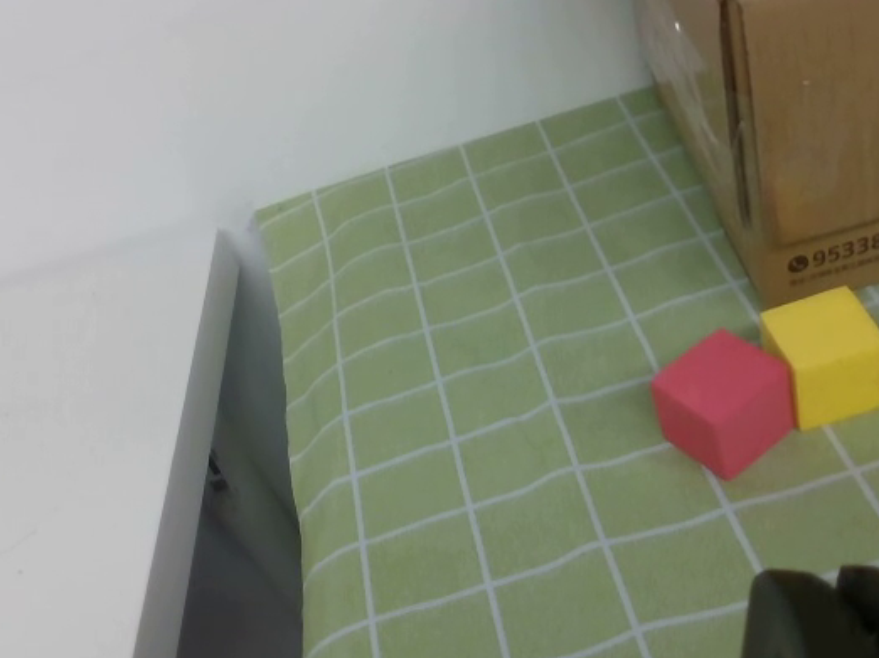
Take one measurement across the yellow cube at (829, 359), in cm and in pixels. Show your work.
Actual size ≈ 5.3 cm
Opposite edges: (810, 297), (848, 417)
Apparent size = √((848 − 810)² + (417 − 297)²) = 126 px
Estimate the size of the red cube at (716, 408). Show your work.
Actual size ≈ 5.7 cm
Opposite edges: (673, 444), (777, 358)
Apparent size = √((777 − 673)² + (444 − 358)²) = 135 px
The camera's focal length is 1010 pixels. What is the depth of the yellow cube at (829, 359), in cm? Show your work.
Distance = focal length × actual size / apparent size = 1010 × 5.3 / 126 = 42.5 cm
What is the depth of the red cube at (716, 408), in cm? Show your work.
Distance = focal length × actual size / apparent size = 1010 × 5.7 / 135 = 42.6 cm
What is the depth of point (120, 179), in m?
0.702
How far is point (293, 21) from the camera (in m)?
0.636
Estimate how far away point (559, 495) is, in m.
0.450
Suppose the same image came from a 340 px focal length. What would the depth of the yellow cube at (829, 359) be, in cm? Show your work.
Distance = focal length × actual size / apparent size = 340 × 5.3 / 126 = 14.3 cm
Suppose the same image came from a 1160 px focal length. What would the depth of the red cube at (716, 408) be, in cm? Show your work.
Distance = focal length × actual size / apparent size = 1160 × 5.7 / 135 = 49.0 cm
